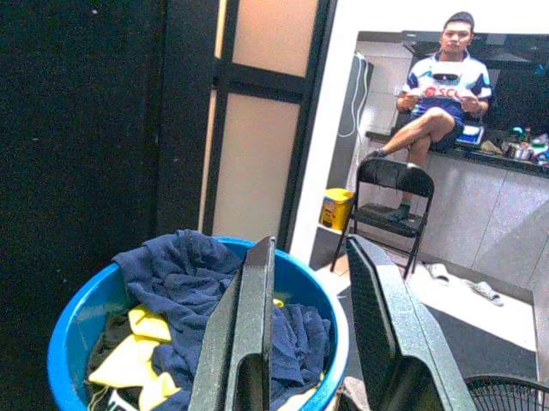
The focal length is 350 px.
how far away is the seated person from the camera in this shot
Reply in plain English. 192.8cm, roughly.
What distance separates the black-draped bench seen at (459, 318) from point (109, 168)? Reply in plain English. I can't spot any black-draped bench.
